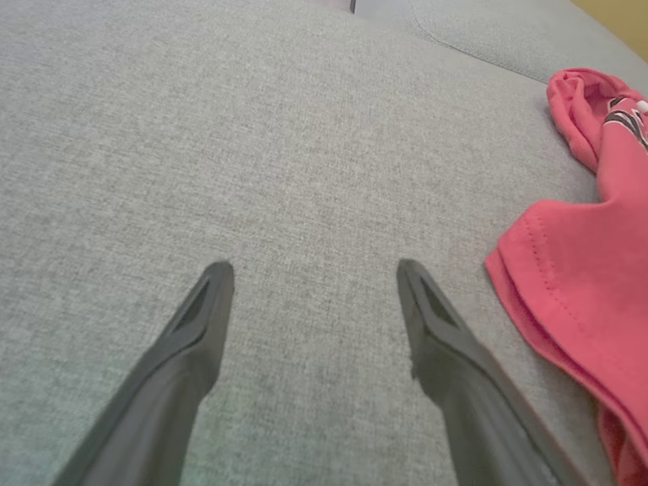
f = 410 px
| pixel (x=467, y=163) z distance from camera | 8.2 inches. |
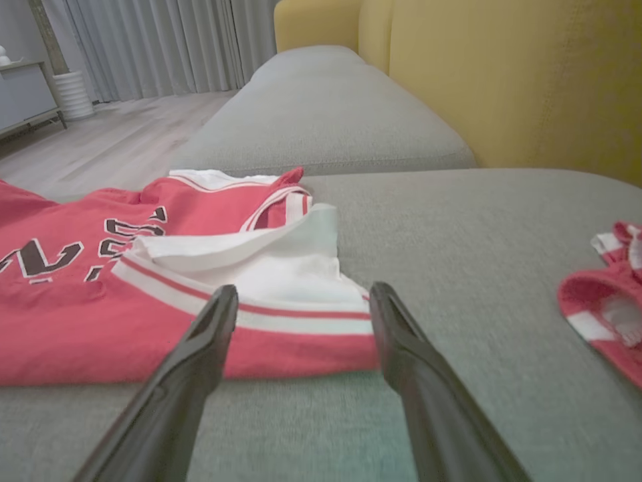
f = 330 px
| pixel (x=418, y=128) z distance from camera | 24.0 inches. |
